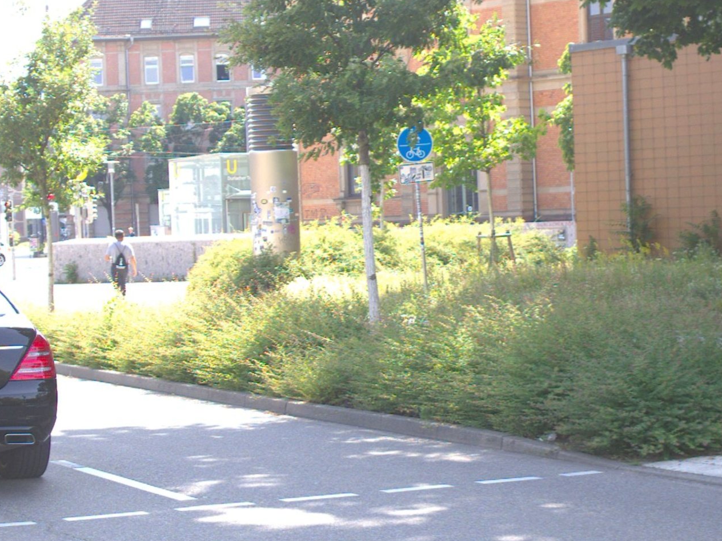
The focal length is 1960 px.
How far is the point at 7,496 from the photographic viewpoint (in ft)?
40.2

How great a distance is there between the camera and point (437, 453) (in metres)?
14.4

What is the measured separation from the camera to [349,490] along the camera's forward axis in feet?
40.5

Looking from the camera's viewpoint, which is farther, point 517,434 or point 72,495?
point 517,434

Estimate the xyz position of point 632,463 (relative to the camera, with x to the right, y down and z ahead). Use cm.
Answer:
(184, 130, 1330)

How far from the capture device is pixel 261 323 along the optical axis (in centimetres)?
2008

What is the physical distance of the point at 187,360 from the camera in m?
21.1

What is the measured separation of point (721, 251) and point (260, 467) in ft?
65.9

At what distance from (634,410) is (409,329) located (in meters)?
4.04

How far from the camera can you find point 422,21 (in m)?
17.6

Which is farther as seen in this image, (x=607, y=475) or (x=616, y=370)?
(x=616, y=370)

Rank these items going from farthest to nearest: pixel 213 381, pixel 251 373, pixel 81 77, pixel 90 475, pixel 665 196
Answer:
pixel 665 196 → pixel 81 77 → pixel 213 381 → pixel 251 373 → pixel 90 475

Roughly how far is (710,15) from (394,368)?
9.45 meters

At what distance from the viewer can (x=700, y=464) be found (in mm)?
13111

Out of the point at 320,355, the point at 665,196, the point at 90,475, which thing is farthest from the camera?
the point at 665,196

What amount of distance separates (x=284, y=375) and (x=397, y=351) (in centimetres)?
233

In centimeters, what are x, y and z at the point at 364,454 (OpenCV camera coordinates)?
(2, 134, 1436)

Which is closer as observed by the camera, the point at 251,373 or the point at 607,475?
the point at 607,475

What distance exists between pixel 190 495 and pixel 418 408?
174 inches

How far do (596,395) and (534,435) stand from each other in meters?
1.05

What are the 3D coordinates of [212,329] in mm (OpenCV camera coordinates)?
(-1605, 631, 21090)

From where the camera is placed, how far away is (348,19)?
17690mm

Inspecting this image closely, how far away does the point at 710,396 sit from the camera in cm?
1357
